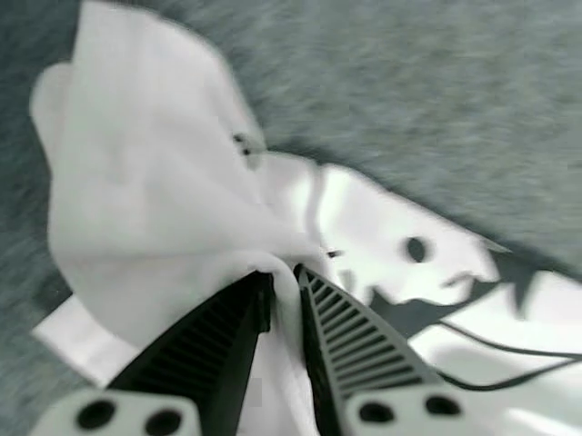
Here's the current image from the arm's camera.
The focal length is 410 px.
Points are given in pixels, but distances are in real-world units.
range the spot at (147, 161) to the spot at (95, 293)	5 cm
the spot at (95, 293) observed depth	15 cm
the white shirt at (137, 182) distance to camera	15 cm
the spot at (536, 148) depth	16 cm
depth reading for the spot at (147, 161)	15 cm
